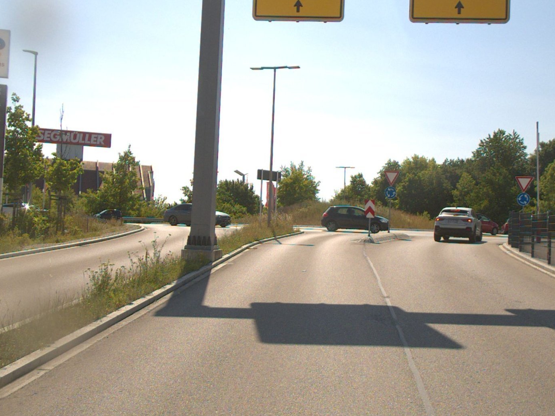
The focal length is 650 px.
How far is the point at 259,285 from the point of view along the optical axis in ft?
40.4

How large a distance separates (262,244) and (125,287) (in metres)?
12.9

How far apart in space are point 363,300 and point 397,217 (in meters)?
46.7

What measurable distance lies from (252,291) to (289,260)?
6169mm

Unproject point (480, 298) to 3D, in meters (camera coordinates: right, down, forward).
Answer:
(3.40, 1.44, 10.90)

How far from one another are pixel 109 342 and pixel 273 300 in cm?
373

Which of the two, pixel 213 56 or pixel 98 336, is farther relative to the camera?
pixel 213 56

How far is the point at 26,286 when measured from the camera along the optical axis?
11194 mm

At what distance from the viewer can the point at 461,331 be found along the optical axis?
8027mm

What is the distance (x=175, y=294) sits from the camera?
36.3 ft

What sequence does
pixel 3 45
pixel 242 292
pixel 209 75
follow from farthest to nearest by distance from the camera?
pixel 3 45 > pixel 209 75 > pixel 242 292

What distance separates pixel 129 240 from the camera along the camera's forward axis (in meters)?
24.5

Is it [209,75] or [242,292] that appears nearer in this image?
[242,292]

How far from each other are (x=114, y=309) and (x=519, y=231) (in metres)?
17.5

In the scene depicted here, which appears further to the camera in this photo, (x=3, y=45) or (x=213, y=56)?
(x=3, y=45)

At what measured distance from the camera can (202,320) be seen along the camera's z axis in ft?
28.1

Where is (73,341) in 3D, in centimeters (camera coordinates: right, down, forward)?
(-217, 136, 691)

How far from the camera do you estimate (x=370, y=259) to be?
18.1m

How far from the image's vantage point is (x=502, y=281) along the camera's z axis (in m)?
13.3

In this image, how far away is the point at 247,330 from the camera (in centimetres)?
811

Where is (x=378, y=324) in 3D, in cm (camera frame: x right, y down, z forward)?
(131, 144, 844)

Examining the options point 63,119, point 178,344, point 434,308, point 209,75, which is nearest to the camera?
point 178,344

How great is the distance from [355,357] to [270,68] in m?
27.6
